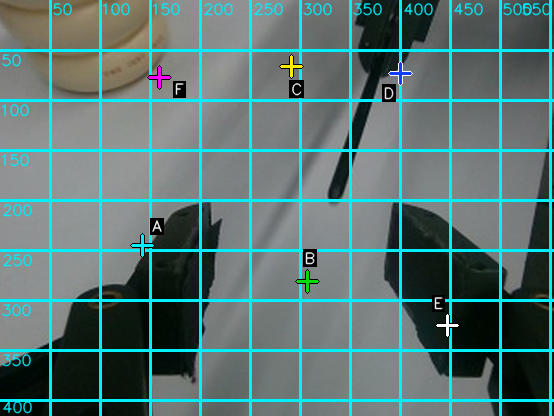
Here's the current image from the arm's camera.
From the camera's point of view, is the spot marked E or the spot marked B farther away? the spot marked B
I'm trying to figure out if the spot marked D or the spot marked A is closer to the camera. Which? the spot marked A
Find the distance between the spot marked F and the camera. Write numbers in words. eleven inches
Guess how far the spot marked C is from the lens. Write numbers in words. eleven inches
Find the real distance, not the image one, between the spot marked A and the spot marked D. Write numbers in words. eight inches
